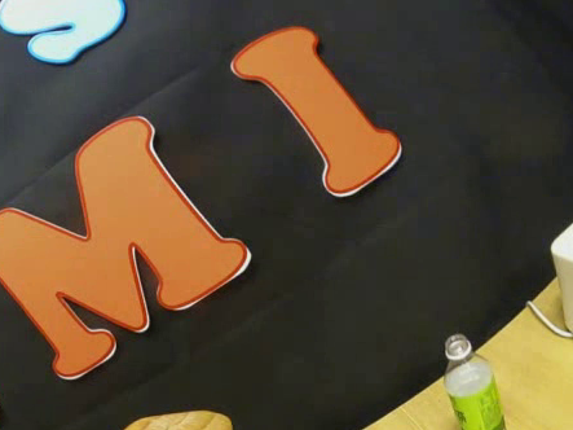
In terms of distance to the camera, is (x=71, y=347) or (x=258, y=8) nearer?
(x=71, y=347)

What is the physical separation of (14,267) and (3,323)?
10.9 centimetres

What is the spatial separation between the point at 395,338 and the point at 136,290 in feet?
1.428

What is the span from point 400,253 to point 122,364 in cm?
48.7

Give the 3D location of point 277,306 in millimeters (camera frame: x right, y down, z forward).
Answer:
(-11, 153, 609)

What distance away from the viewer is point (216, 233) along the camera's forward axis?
1.915ft

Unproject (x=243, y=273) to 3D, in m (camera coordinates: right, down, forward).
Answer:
(-0.062, 0.097, 0.595)

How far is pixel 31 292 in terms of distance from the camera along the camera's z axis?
1.666 feet

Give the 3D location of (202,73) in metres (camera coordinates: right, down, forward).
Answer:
(-0.107, -0.246, 0.588)

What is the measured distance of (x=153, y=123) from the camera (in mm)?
567

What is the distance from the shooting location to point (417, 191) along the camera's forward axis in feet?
2.181

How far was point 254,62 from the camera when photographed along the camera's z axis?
604 millimetres

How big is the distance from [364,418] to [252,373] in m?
0.243

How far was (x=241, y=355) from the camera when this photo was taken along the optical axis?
0.594m

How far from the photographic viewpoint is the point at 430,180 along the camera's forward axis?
67.1 centimetres

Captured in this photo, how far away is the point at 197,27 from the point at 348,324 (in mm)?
573

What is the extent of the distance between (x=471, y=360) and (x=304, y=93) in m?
0.467

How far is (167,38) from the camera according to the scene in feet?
1.900

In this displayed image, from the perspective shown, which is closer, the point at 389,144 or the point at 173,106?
the point at 173,106

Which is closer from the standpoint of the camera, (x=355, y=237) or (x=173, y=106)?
(x=173, y=106)

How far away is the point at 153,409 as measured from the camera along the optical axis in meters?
0.561
